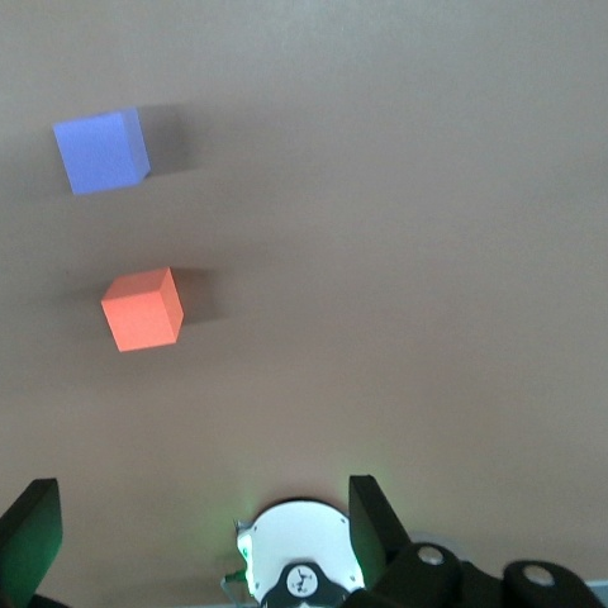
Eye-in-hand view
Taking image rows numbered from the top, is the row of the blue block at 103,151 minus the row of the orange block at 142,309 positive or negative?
negative
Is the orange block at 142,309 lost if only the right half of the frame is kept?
yes
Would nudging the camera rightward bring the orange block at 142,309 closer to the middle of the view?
no
